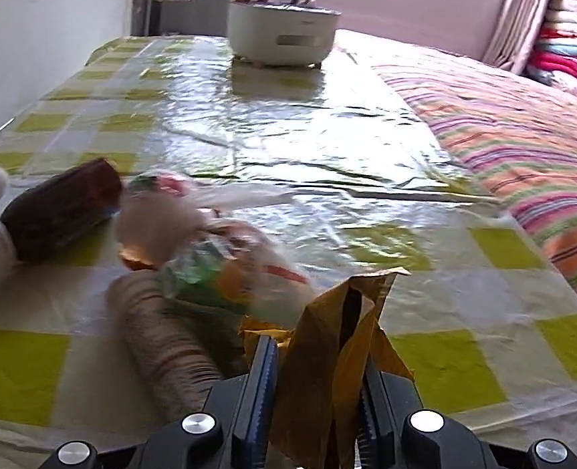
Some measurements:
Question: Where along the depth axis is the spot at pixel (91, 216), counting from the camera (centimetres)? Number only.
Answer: 24.1

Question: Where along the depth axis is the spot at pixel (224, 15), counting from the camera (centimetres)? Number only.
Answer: 188.2

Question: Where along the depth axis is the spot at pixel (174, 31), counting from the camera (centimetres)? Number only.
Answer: 190.9

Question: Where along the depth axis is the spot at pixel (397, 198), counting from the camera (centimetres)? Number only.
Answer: 35.0

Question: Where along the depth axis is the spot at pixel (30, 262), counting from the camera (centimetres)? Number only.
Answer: 22.0

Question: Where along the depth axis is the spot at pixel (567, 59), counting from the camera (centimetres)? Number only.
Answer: 200.1

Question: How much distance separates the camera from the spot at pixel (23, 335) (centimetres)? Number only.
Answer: 17.7

